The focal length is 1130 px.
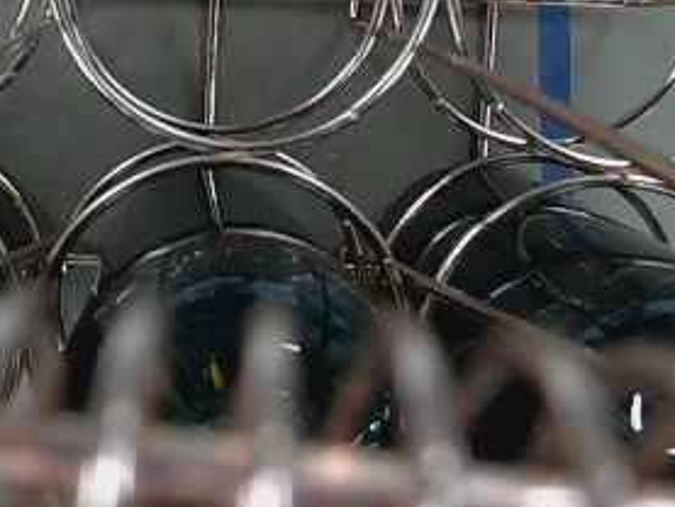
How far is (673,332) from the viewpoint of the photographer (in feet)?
0.696

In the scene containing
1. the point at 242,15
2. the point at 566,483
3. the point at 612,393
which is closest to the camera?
the point at 566,483

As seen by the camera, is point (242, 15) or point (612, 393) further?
point (242, 15)

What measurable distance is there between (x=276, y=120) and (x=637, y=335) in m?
0.161

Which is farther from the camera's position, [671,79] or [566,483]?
[671,79]

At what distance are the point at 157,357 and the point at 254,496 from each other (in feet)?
0.291

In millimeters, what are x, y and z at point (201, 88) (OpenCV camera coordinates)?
(-43, -52, 354)

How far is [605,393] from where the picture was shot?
19.8 cm

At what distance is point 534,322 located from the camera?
231 millimetres

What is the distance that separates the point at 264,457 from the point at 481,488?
2.1 centimetres

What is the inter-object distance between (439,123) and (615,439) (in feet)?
0.599

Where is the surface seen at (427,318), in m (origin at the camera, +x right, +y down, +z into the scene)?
(0.021, 0.015, 0.274)

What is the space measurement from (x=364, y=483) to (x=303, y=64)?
26.6 cm

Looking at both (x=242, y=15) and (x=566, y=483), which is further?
(x=242, y=15)

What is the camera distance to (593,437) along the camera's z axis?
0.137m

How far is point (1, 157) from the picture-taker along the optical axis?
347 millimetres

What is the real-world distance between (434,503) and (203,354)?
0.104 metres

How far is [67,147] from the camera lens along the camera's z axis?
34.9 centimetres

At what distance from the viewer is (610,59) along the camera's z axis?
0.371 m

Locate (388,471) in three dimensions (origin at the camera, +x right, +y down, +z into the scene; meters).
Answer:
(0.005, 0.020, 0.106)

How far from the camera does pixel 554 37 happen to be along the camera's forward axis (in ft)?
1.209

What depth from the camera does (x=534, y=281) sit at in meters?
0.244

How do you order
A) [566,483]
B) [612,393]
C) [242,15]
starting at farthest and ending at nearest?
1. [242,15]
2. [612,393]
3. [566,483]
